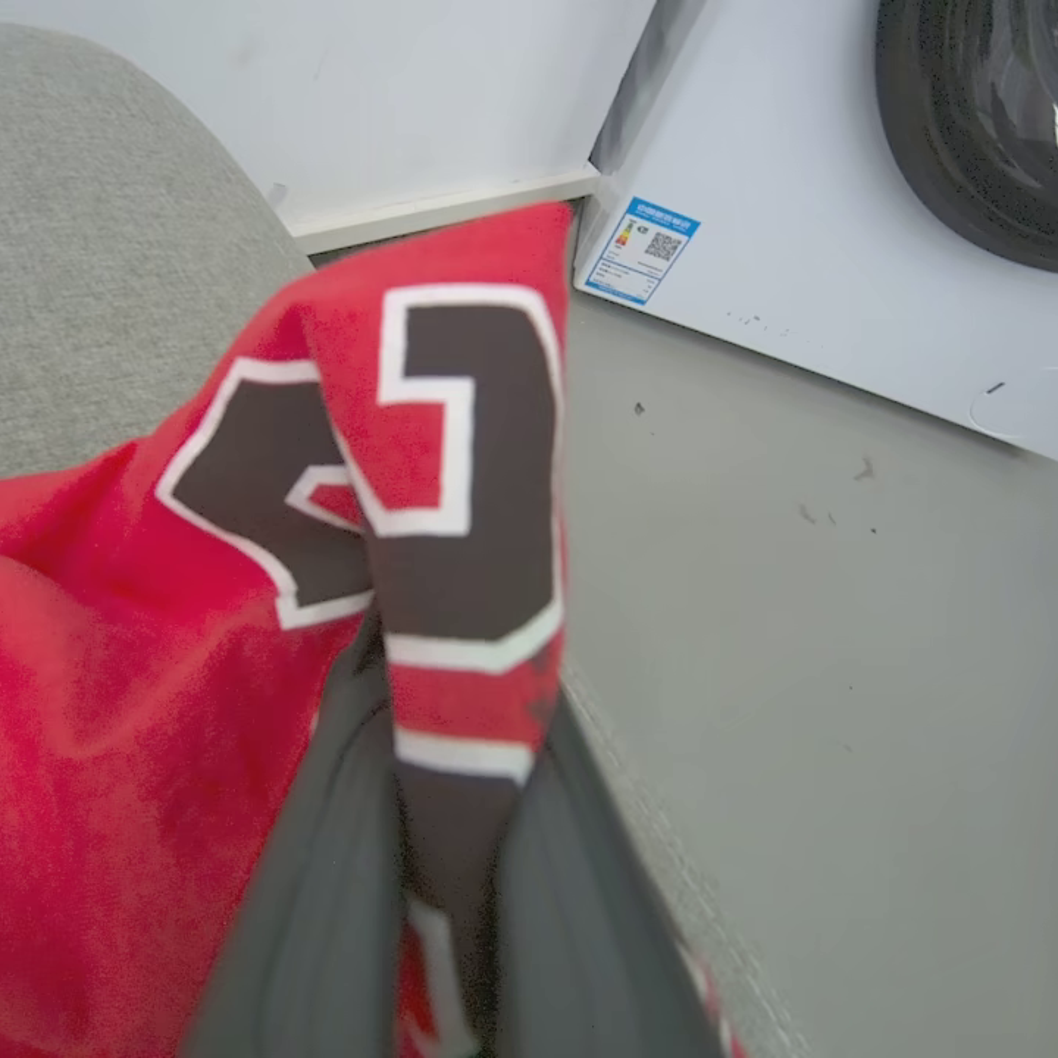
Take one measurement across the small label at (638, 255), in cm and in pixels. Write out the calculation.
True size ≈ 10.3 cm
Edge pixels: (614, 296), (667, 210)
Size in pixels = √((667 − 614)² + (296 − 210)²) = 101 px
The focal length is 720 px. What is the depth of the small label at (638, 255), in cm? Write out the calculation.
Depth = focal length × true size / size in pixels = 720 × 10.3 / 101 = 73.4 cm
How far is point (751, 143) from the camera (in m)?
0.633
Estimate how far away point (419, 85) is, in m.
0.595
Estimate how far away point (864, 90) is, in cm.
58.1
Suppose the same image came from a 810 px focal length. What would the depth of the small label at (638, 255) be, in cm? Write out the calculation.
Depth = focal length × true size / size in pixels = 810 × 10.3 / 101 = 82.6 cm
